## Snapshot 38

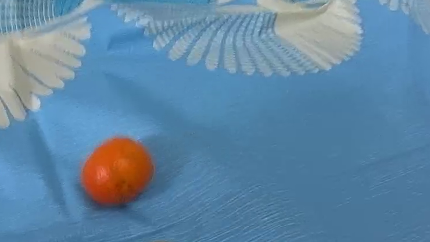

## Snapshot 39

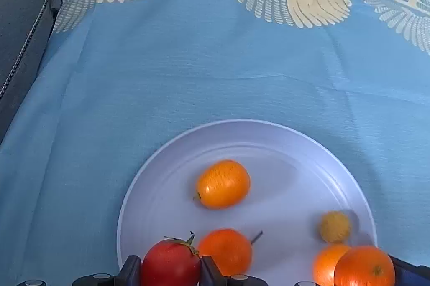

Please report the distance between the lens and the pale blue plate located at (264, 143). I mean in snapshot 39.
It's about 25.1 cm away.

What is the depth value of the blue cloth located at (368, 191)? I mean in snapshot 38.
Around 24.1 cm.

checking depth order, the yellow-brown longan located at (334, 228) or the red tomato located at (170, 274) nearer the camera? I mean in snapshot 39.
That's the red tomato.

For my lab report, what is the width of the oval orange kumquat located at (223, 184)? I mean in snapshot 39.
Roughly 4.0 cm.

